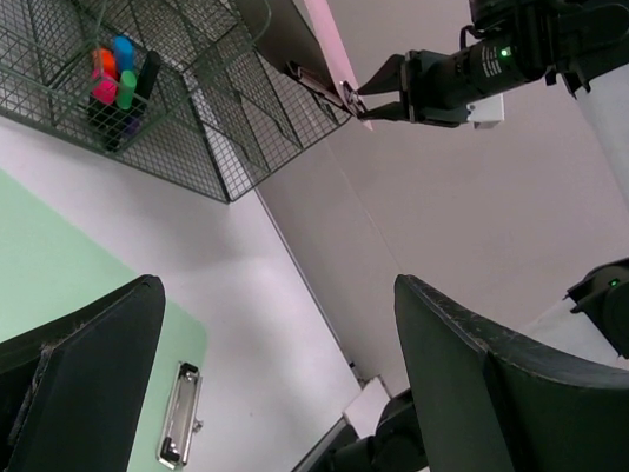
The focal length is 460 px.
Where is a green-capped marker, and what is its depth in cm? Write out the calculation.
Position in the image: (128, 80)
Edges: (122, 110), (130, 70)
Size in the image = √((130 - 122)² + (110 - 70)²) = 41 px
Actual size ≈ 4.0 cm
Distance from the camera = focal length · actual size / size in the image = 460 · 4.0 / 41 = 44.9 cm
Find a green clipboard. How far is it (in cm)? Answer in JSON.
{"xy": [0, 257], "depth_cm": 34.5}
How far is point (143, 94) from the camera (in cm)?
48.0
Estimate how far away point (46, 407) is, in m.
0.079
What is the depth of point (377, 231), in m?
0.825
